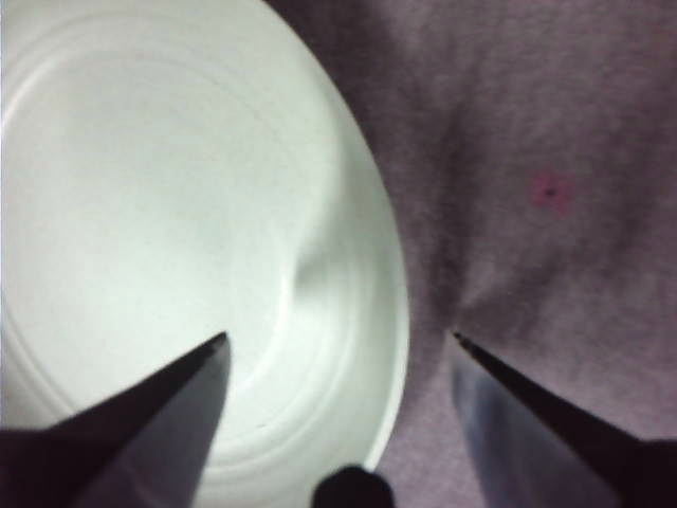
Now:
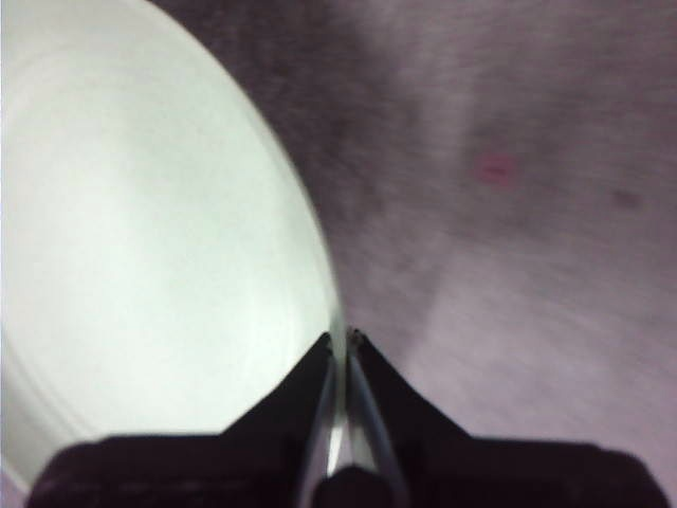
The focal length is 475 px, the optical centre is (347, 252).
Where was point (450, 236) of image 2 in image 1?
[508, 268]
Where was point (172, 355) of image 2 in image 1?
hidden
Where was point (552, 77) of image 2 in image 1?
[644, 88]
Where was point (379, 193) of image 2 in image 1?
[427, 214]
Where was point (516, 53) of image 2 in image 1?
[601, 58]
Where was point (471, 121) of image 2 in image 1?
[541, 136]
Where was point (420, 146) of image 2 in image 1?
[478, 163]
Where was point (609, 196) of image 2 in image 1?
out of view
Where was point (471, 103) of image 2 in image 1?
[542, 115]
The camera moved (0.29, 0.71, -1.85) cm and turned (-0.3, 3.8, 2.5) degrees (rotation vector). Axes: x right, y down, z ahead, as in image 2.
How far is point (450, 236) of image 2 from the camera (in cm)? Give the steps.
In image 1: (508, 268)
Lens distortion: small
Corrected for the turn = (508, 268) rotated by (0.3, -3.8, -2.5) degrees = (474, 259)
Parallax in x = 474 − 450 = 24 px
Pixels from centre = 474 − 347 = 127 px
Depth = (focal length × move right − pixels from centre × move ahead) / parallax = (475 × 0.29 − 127 × (-1.85)) / 24 = (137.75 − (-234.95)) / 24 = 372.7 / 24 = 15.5 cm
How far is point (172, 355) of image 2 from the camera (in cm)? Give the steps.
In image 1: hidden, so can't triangulate
Estimated depth ≈ 18.2 cm
